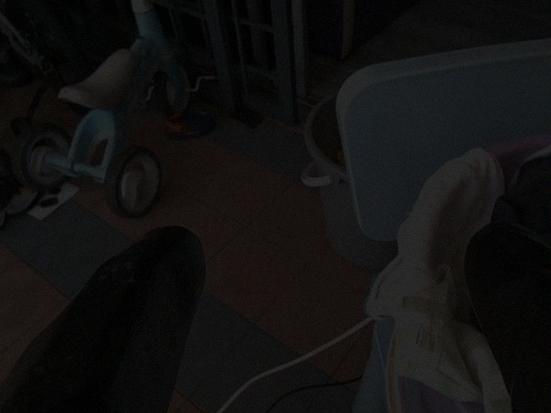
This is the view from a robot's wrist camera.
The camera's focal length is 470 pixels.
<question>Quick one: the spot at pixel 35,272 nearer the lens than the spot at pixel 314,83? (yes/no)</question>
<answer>yes</answer>
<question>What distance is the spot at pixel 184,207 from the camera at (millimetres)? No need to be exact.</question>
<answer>~1198 millimeters</answer>
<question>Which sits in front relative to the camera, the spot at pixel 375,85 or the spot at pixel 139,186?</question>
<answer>the spot at pixel 375,85</answer>
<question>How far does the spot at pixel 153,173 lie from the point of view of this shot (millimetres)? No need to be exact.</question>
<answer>~1173 millimeters</answer>
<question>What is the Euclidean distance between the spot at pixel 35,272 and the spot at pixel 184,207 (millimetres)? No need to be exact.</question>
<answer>~371 millimeters</answer>
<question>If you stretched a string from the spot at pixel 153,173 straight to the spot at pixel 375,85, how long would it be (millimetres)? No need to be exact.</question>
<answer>~875 millimeters</answer>
